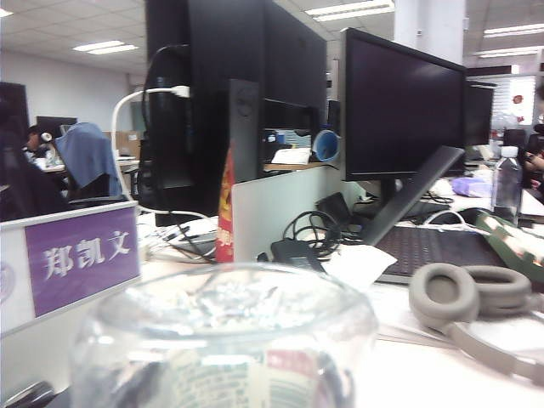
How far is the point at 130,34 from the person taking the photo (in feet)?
18.013

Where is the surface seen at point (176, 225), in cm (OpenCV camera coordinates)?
(-20.5, 4.1, 76.8)

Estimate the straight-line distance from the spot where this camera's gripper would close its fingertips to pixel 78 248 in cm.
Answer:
31.8

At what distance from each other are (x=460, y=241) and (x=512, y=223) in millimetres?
215

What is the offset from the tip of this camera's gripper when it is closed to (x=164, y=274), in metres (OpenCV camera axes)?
(-0.195, 0.085, 0.591)

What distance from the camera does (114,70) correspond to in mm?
6520

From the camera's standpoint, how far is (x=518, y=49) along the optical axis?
5.962m

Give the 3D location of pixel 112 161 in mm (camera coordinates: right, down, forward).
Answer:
(-1261, -326, 2930)

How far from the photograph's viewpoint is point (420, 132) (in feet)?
3.745

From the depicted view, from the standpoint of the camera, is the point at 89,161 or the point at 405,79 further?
the point at 89,161

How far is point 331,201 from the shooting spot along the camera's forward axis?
1037 mm

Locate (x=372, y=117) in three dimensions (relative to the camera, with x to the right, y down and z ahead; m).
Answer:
(0.242, -0.226, 1.000)

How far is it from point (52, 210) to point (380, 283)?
60.62 inches

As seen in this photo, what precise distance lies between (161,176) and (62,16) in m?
5.431

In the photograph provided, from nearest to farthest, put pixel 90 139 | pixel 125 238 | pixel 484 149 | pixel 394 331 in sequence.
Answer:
pixel 125 238, pixel 394 331, pixel 484 149, pixel 90 139

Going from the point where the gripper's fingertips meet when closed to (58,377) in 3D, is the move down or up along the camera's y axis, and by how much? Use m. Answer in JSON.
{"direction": "down", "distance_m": 0.121}

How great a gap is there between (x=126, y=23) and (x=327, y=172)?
205.62 inches

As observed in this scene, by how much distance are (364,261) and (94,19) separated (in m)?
5.701

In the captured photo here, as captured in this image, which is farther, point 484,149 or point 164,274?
point 484,149

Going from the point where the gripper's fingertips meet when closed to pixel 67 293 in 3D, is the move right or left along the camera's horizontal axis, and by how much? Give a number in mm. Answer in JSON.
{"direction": "left", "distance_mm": 184}

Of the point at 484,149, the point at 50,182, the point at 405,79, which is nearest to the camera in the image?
the point at 405,79

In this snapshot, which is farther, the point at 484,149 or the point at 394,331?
the point at 484,149

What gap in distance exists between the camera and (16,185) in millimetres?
1548

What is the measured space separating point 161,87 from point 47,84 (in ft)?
21.058

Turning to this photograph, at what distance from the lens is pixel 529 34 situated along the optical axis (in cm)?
546.8

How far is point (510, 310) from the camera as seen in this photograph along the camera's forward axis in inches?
19.23

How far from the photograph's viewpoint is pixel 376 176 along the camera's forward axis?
3.406 feet
